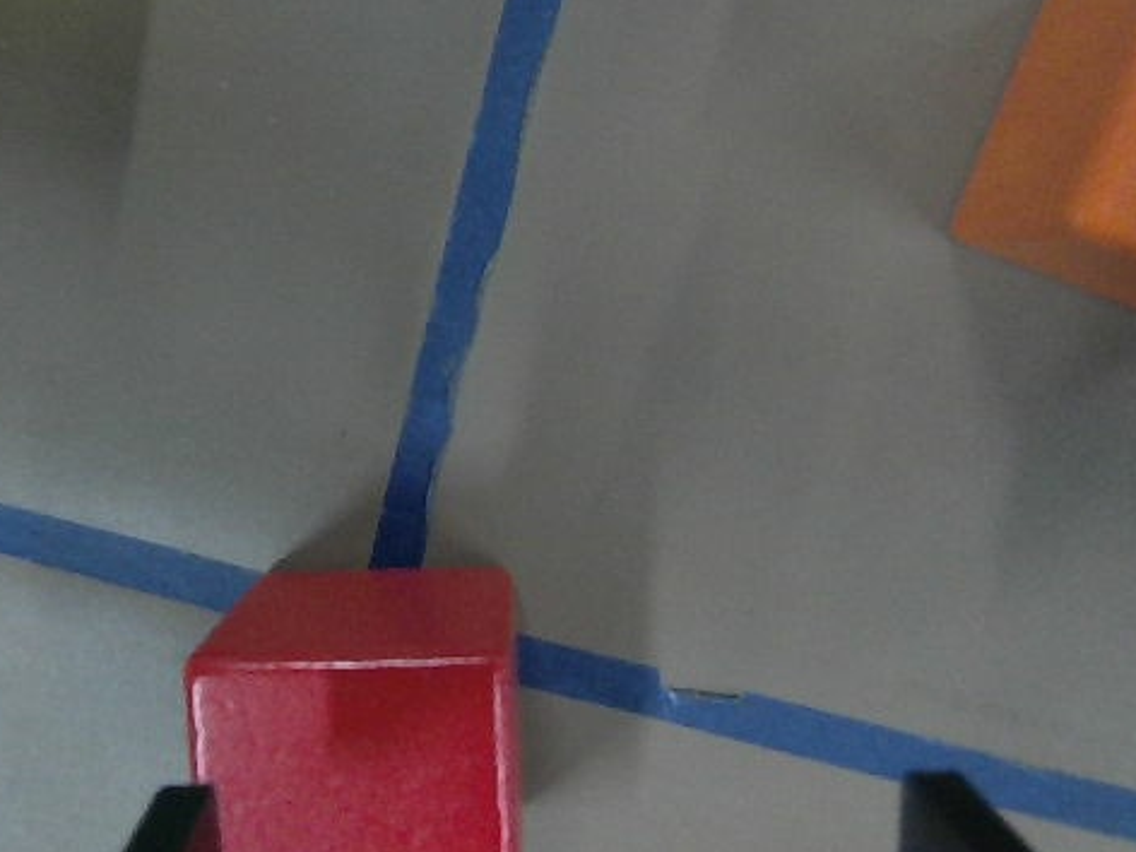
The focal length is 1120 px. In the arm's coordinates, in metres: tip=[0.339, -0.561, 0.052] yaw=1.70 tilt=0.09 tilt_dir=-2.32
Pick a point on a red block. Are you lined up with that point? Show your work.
Red block: at (357, 788)
Spot straight below the gripper: (549, 687)
Gap right in the image ~ -0.029 m
Gap up in the image ~ -0.001 m
Image right, in the arm's axes = (cos(yaw), sin(yaw)) = (cos(1.70), sin(1.70)) = (-0.129, 0.992)
Image up, in the arm's axes = (-sin(yaw), cos(yaw)) = (-0.992, -0.129)
Move = gap right * image right + gap up * image up = -0.029 * (-0.129, 0.992) + (-0.001) * (-0.992, -0.129) = (0.005, -0.029) m
New position = tip + move = (0.339, -0.561) + (0.005, -0.029) = (0.344, -0.590) m
Length of the move = sqrt(0.005**2 + (-0.029)**2) = 0.029 m
Lined up (within 0.02 m)? 0.029 >= 0.02, so no
